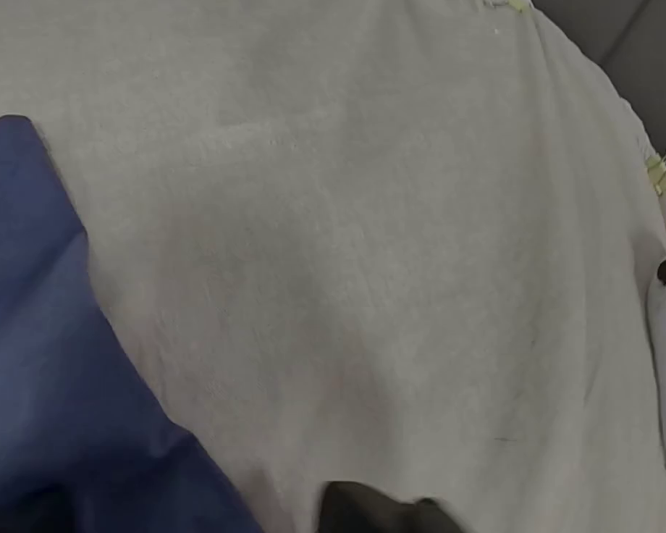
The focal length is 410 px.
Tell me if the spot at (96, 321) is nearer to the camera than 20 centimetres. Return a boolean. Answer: True
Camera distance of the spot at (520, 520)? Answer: Roughly 12.6 centimetres.
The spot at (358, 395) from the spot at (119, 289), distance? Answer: My estimate is 8.5 centimetres.
